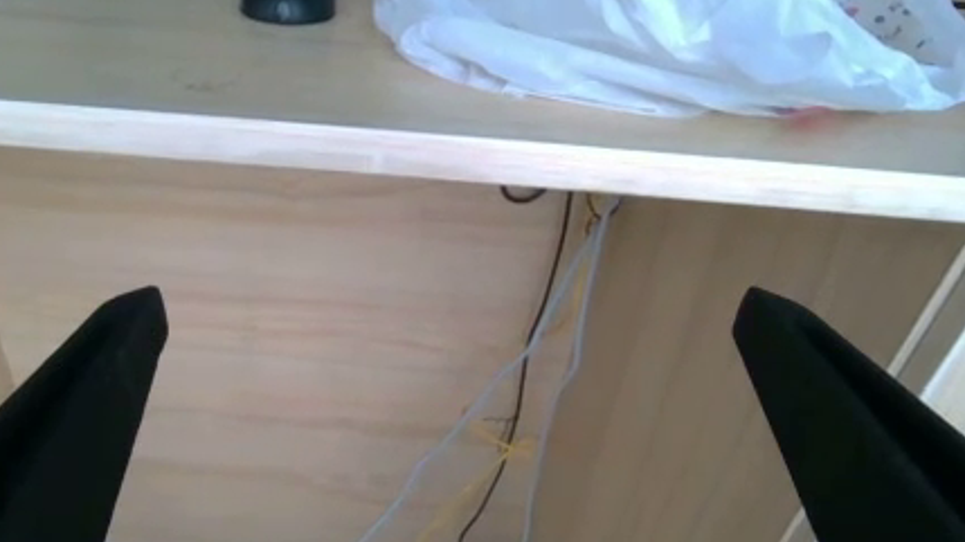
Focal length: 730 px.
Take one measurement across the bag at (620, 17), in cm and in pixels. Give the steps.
Physical size ≈ 26.9 cm
Endpoints: (376, 17), (961, 17)
Apparent size = 961 - 376 = 585 px
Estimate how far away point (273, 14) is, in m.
0.38
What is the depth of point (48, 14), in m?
0.36
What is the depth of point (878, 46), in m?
0.23
